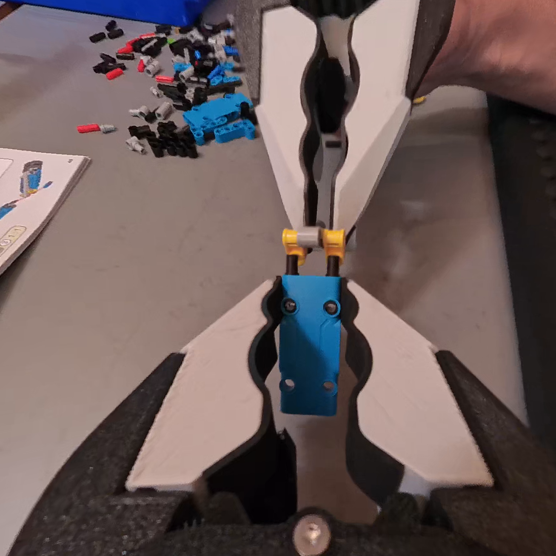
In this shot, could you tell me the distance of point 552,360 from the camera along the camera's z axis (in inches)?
6.19

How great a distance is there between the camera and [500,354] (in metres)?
0.18

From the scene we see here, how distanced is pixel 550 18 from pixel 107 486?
1.120 feet

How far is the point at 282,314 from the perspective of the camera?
0.13 metres

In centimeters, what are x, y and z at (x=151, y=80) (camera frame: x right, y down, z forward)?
(-11.3, -18.0, 35.7)

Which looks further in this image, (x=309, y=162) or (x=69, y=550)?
(x=309, y=162)

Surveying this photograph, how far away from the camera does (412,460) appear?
0.06 m

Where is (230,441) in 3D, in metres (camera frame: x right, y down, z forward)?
(-0.009, 0.033, 0.068)

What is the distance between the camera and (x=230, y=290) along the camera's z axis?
0.703ft

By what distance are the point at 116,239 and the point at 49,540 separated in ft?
0.69

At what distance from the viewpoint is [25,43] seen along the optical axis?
1.317ft

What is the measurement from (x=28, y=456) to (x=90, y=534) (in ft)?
0.48

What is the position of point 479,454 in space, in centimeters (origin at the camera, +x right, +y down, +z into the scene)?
(4.0, 3.5, 6.0)

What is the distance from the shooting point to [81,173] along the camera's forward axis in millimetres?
283

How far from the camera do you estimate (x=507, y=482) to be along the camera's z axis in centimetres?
5.5

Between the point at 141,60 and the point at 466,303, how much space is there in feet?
1.22

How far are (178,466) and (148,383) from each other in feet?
0.09

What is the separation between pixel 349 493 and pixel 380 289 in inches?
4.54

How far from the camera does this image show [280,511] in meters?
0.14
